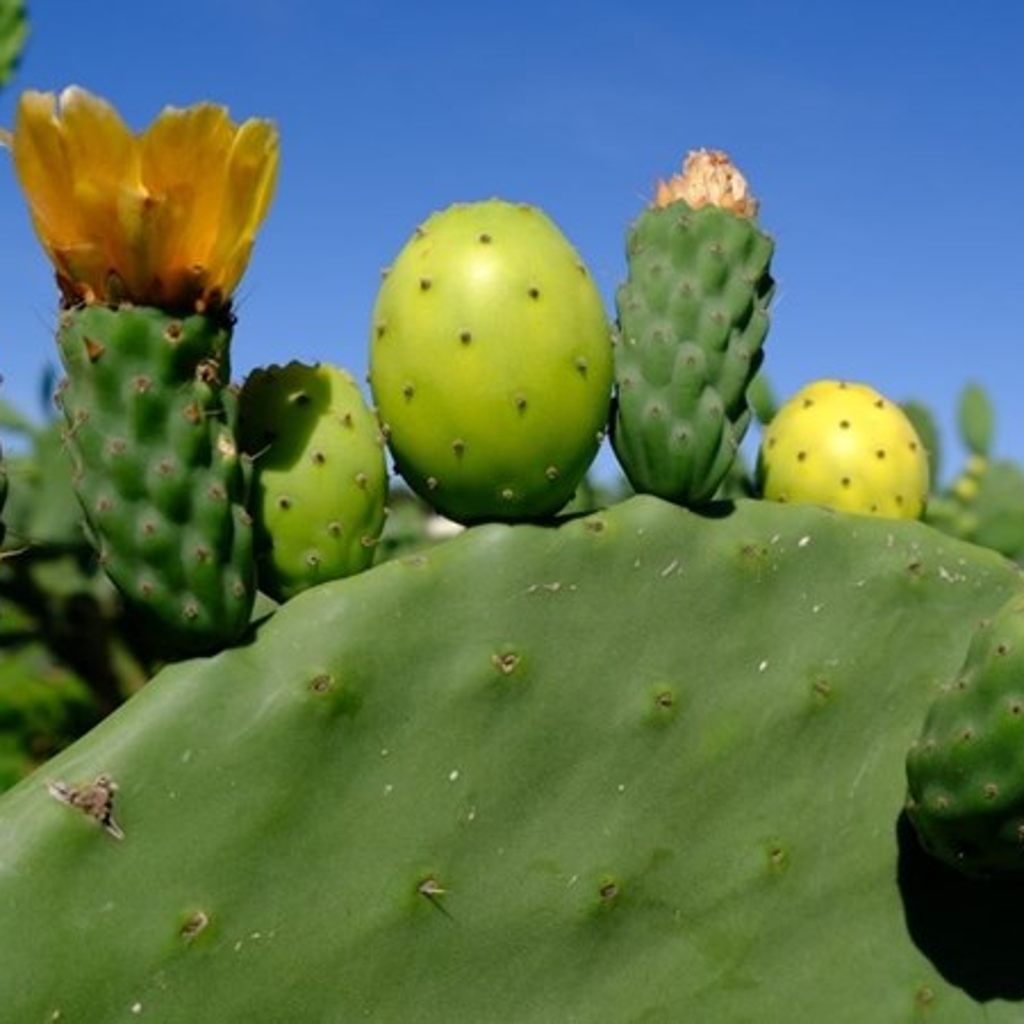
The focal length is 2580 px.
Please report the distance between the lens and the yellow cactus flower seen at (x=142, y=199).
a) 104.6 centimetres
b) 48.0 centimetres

b

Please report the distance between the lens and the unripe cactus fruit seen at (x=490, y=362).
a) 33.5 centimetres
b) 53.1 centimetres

b

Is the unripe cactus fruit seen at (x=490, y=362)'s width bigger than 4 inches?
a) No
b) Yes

a

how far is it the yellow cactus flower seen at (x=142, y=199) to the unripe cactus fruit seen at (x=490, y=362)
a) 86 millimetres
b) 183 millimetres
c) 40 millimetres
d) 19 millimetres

a

